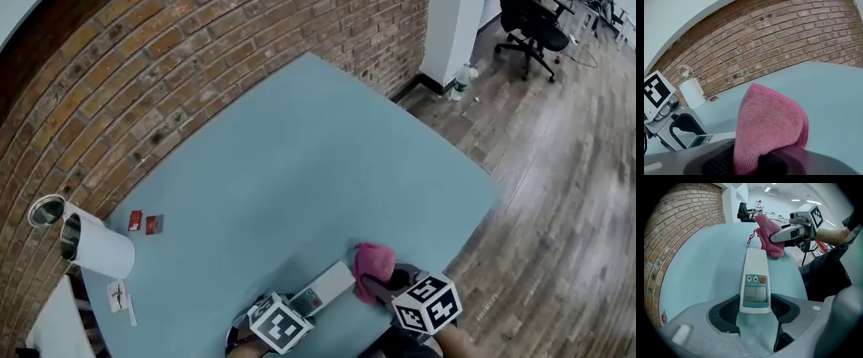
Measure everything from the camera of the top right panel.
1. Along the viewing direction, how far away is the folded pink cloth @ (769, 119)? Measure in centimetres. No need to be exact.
9 centimetres.
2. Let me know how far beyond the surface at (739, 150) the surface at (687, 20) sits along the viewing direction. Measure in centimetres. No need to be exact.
46 centimetres.
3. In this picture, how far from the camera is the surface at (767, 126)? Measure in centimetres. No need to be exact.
8 centimetres.
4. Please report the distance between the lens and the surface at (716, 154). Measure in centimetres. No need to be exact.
6 centimetres.
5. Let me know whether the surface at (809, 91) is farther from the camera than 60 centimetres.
Nope.
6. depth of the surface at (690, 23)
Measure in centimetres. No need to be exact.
57 centimetres.
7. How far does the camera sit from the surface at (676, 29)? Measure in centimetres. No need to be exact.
55 centimetres.
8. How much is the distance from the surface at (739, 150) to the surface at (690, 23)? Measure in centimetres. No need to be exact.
92 centimetres.
